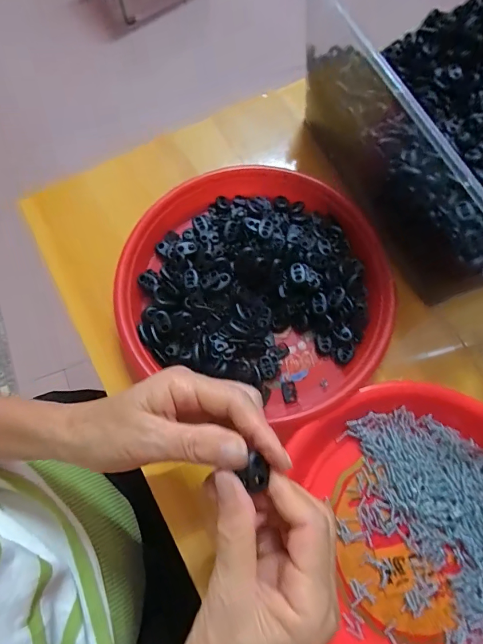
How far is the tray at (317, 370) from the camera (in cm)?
34.9
